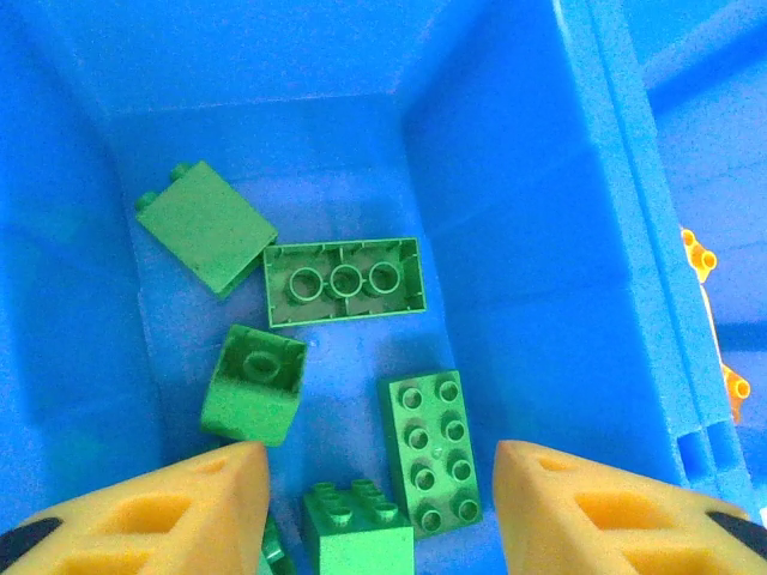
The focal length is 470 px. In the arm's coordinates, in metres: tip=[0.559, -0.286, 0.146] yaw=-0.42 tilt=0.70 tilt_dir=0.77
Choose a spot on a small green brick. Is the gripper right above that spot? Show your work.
Small green brick: at (422, 407)
Spot straight below the gripper: (299, 421)
Offset right in the image ≈ 0.047 m
Offset up in the image ≈ 0.006 m
Image right, in the arm's axes = (cos(yaw), sin(yaw)) = (cos(-0.42), sin(-0.42)) = (0.913, -0.408)
Image up, in the arm's axes = (-sin(yaw), cos(yaw)) = (0.408, 0.913)
Move = offset right × image right + offset up × image up = 0.047 × (0.913, -0.408) + 0.006 × (0.408, 0.913) = (0.045, -0.014) m
New position = tip + move = (0.559, -0.286) + (0.045, -0.014) = (0.604, -0.300) m
Distance to move = √(0.045² + (-0.014)²) = 0.047 m
Lined up (within 0.02 m)? 0.047 ≥ 0.02, so no
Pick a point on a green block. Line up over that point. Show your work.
Green block: at (198, 218)
Spot straight below the gripper: (299, 421)
Offset right in the image ≈ -0.042 m
Offset up in the image ≈ 0.073 m
Image right, in the arm's axes = (cos(yaw), sin(yaw)) = (cos(-0.42), sin(-0.42)) = (0.913, -0.408)
Image up, in the arm's axes = (-sin(yaw), cos(yaw)) = (0.408, 0.913)
Move = offset right × image right + offset up × image up = -0.042 × (0.913, -0.408) + 0.073 × (0.408, 0.913) = (-0.009, 0.084) m
New position = tip + move = (0.559, -0.286) + (-0.009, 0.084) = (0.550, -0.202) m
Distance to move = √((-0.009)² + 0.084²) = 0.084 m
Lined up already (within 0.02 m)? 0.084 ≥ 0.02, so no
